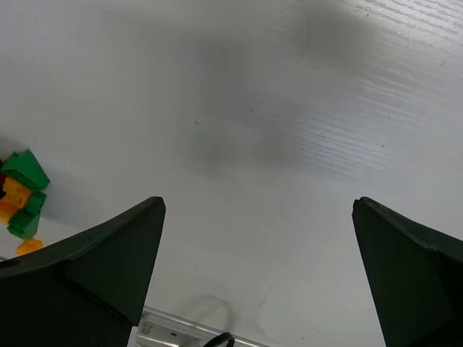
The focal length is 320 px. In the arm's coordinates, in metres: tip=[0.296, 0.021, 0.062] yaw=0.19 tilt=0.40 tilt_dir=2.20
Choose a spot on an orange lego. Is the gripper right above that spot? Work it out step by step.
Orange lego: pixel (18, 194)
Where the gripper would land: (279, 133)
Error right in the picture ≈ -0.220 m
Error up in the picture ≈ -0.066 m
Picture right, in the arm's axes = (cos(yaw), sin(yaw)) = (cos(0.19), sin(0.19)) = (0.982, 0.189)
Picture up, in the arm's axes = (-sin(yaw), cos(yaw)) = (-0.189, 0.982)
Move = error right × picture right + error up × picture up = -0.220 × (0.982, 0.189) + (-0.066) × (-0.189, 0.982) = (-0.204, -0.106) m
Goal = tip + move = (0.296, 0.021) + (-0.204, -0.106) = (0.092, -0.085) m
Length of the move = √((-0.204)² + (-0.106)²) = 0.230 m
Lined up (within 0.02 m)? 0.230 ≥ 0.02, so no
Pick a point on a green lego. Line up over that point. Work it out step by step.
Green lego: pixel (21, 165)
Where the gripper would land: (279, 133)
Error right in the picture ≈ -0.208 m
Error up in the picture ≈ -0.038 m
Picture right, in the arm's axes = (cos(yaw), sin(yaw)) = (cos(0.19), sin(0.19)) = (0.982, 0.189)
Picture up, in the arm's axes = (-sin(yaw), cos(yaw)) = (-0.189, 0.982)
Move = error right × picture right + error up × picture up = -0.208 × (0.982, 0.189) + (-0.038) × (-0.189, 0.982) = (-0.197, -0.077) m
Goal = tip + move = (0.296, 0.021) + (-0.197, -0.077) = (0.099, -0.056) m
Length of the move = √((-0.197)² + (-0.077)²) = 0.212 m
Lined up to begin with (within 0.02 m)? 0.212 ≥ 0.02, so no
